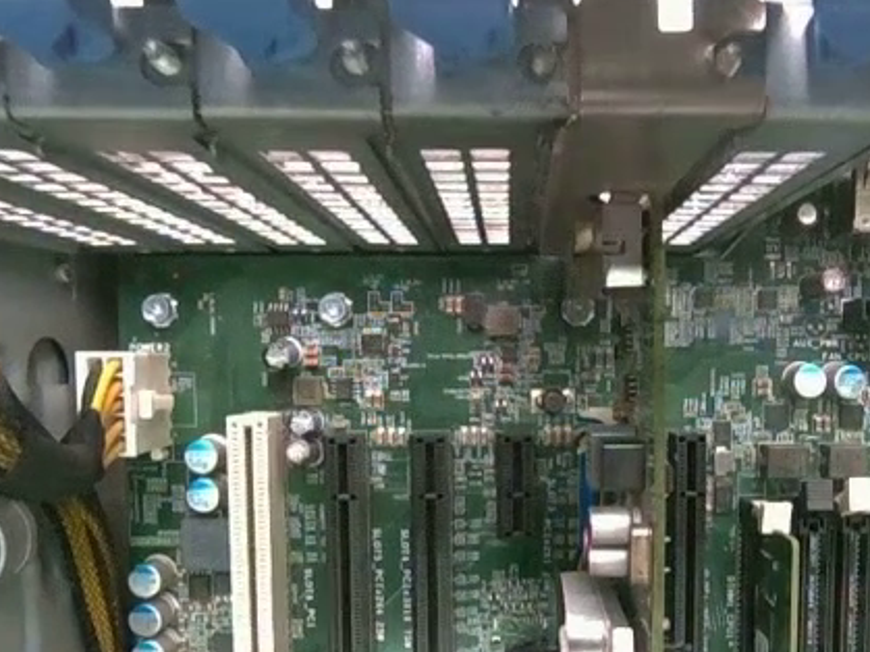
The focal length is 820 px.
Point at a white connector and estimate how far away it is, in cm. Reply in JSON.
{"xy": [262, 586], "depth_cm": 18.7}
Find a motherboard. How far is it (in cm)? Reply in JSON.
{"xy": [449, 349], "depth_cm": 19.9}
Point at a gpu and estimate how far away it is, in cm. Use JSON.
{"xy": [638, 538], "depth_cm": 13.6}
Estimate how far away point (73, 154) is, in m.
0.102
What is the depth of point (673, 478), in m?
0.197
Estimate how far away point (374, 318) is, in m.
0.198
